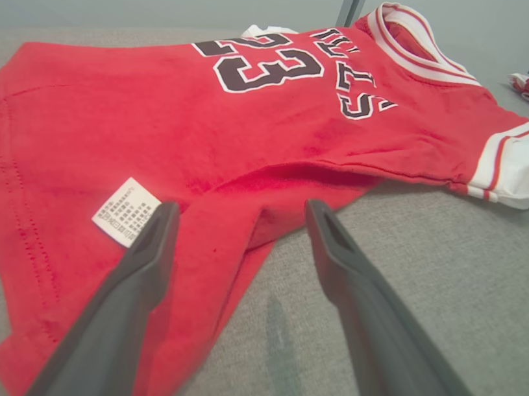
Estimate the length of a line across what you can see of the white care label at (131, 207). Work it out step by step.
Physical size ~ 2.5 cm
Edge pixels: (108, 235), (146, 190)
Apparent size = sqrt((146 - 108)**2 + (235 - 190)**2) = 59 px
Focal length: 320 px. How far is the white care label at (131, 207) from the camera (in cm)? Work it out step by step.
Distance = focal length * physical size / apparent size = 320 * 2.5 / 59 = 13.6 cm
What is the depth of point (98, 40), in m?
0.31
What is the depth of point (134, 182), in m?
0.15
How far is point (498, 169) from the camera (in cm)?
21.6
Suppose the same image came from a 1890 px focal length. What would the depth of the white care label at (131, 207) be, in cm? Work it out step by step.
Distance = focal length * physical size / apparent size = 1890 * 2.5 / 59 = 80.1 cm
